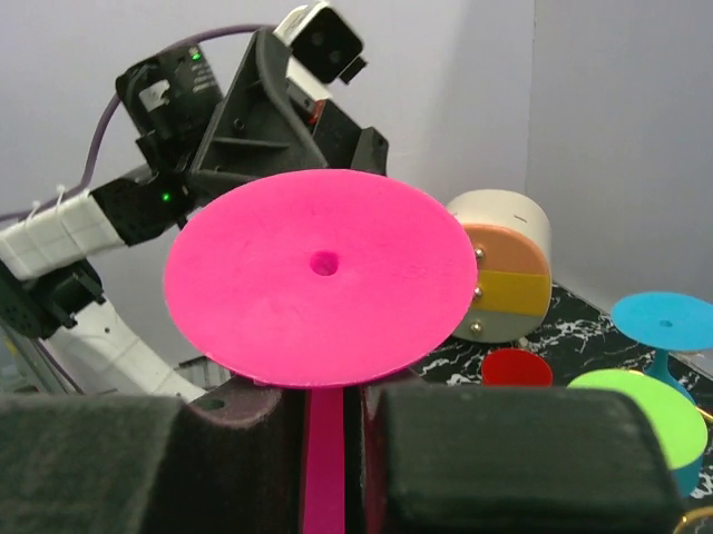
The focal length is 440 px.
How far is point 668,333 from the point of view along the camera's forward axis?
1.054 feet

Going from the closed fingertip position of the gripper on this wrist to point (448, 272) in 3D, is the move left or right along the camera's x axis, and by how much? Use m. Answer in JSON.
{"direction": "right", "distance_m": 0.029}

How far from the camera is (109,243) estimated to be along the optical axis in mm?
394

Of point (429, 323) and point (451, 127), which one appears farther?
point (451, 127)

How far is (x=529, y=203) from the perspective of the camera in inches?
31.24

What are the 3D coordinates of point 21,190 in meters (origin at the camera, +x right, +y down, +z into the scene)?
(-0.512, -0.123, 0.661)

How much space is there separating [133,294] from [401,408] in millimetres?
861

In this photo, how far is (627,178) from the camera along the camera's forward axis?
0.766 m

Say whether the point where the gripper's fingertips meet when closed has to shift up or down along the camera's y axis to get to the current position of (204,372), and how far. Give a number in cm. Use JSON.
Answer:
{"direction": "down", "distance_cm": 18.4}

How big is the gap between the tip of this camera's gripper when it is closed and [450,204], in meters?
0.746

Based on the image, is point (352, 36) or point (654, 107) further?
point (654, 107)

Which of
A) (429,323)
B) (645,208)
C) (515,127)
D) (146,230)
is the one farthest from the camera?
(515,127)

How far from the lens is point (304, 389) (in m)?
0.084

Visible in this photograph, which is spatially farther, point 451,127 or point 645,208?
point 451,127

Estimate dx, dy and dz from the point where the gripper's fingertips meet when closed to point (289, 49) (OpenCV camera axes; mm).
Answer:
(-34, -153, 117)

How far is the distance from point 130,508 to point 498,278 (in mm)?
736

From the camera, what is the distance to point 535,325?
74.4 centimetres

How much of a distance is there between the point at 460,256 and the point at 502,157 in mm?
926

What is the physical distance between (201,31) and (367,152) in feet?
1.665

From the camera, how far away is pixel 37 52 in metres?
0.599

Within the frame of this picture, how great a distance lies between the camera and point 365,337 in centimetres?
8.9

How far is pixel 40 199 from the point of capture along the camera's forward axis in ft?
2.216

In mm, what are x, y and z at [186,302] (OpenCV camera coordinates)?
(-37, 7, 94)

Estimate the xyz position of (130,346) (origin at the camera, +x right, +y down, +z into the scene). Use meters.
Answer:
(-0.279, 0.093, 0.537)

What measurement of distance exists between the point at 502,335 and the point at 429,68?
19.87 inches

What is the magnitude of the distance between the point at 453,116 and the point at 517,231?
0.309 meters

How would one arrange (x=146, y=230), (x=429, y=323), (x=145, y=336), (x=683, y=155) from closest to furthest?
(x=429, y=323) → (x=146, y=230) → (x=683, y=155) → (x=145, y=336)
